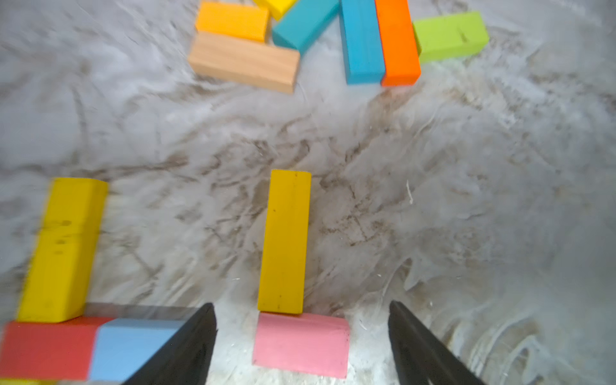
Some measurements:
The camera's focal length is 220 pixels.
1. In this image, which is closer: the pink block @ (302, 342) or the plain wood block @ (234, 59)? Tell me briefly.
Closer: the pink block
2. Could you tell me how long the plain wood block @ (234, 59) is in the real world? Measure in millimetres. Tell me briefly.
Around 89 mm long.
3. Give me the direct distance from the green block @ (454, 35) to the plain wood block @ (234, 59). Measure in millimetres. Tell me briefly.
I get 187 mm.
